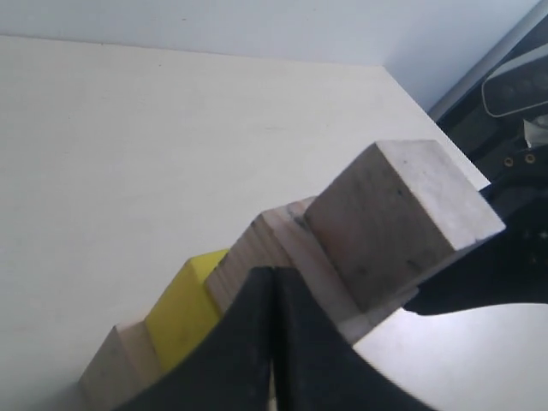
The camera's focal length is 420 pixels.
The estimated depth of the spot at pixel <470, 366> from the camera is 17.7in.
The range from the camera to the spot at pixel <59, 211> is 12.2in.
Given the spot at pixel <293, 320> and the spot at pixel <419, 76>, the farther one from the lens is the spot at pixel <419, 76>.
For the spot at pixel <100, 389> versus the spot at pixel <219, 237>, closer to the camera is the spot at pixel <100, 389>.
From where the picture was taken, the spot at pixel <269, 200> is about 17.4in away.
